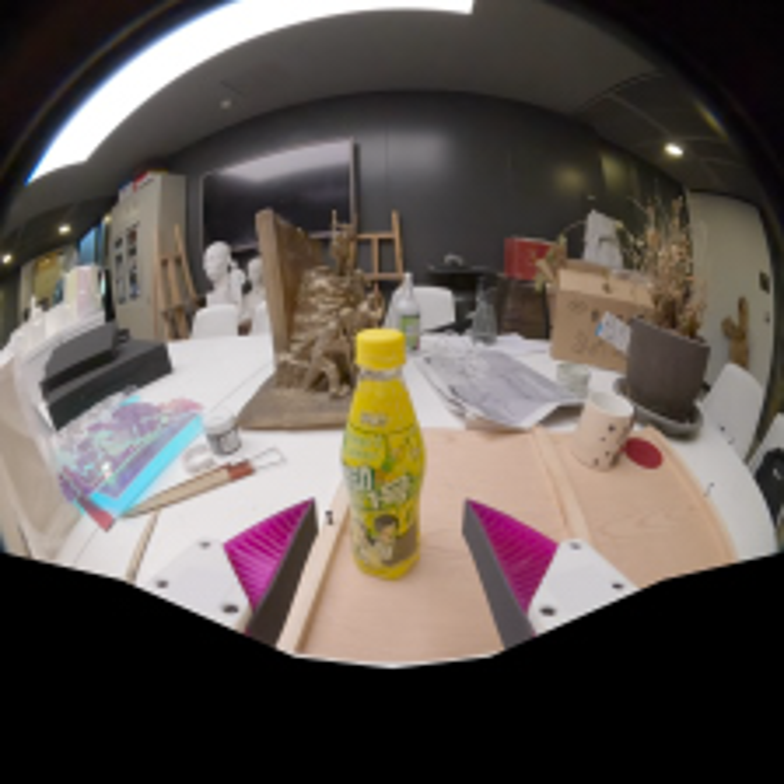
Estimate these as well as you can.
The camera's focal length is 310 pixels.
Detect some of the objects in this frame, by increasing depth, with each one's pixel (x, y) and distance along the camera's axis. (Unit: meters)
- yellow bottle: [383, 442], 0.193 m
- wooden board: [558, 477], 0.352 m
- spotted ceramic cup: [603, 428], 0.355 m
- small glass jar: [222, 428], 0.419 m
- wooden board: [274, 407], 0.518 m
- small glass jar: [572, 376], 0.579 m
- brown relief sculpture: [316, 309], 0.616 m
- paper sheet: [484, 386], 0.642 m
- cardboard box: [582, 295], 0.714 m
- clear glass bottle: [407, 313], 0.791 m
- clear glass bottle: [484, 330], 0.922 m
- cardboard box: [519, 253], 1.780 m
- white plaster bust: [222, 271], 2.052 m
- white plaster bust: [253, 267], 2.232 m

